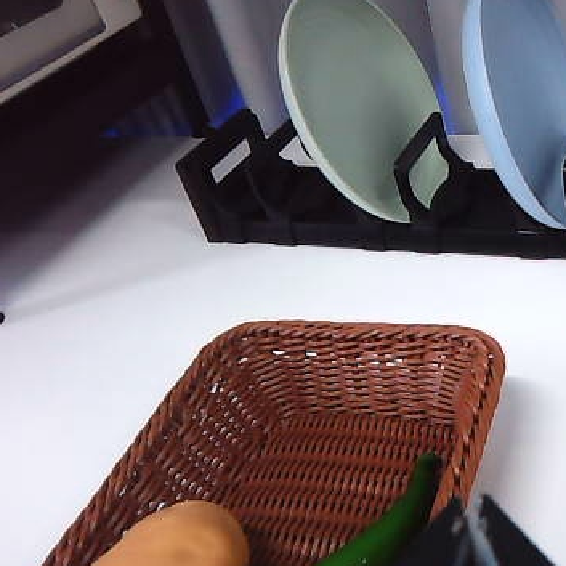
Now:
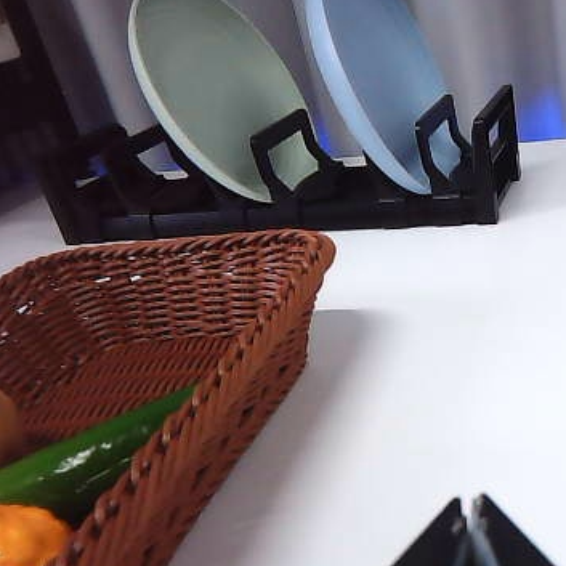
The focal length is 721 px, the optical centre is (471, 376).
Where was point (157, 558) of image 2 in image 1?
out of view
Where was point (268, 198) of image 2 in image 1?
[406, 219]
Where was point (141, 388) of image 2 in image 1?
[326, 471]
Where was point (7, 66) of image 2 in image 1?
[130, 29]
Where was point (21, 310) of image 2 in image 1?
[214, 389]
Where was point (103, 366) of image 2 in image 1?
[285, 435]
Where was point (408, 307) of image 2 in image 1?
[556, 377]
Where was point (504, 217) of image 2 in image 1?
out of view
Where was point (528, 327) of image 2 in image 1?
out of view
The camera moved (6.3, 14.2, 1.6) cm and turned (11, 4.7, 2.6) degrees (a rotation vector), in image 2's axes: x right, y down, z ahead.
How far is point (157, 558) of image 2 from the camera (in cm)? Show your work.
Match in image 1: out of view, so can't triangulate
Depth ≈ 28.3 cm
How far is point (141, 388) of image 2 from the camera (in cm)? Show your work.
Match in image 1: (326, 471)
Lens distortion: small
Without the rotation = (326, 471) rotated by (-11, -4.7, -2.6) degrees = (263, 629)
Shift in y = 629 - 388 = 241 px
Pixels from centre = 629 - 376 = 253 px
Depth = (focal length × move down - pixels from centre × move ahead) / shift = (721 × 14.2 - 253 × 1.6) / 241 = (10238.2 - 404.8) / 241 = 9833.4 / 241 = 40.8 cm
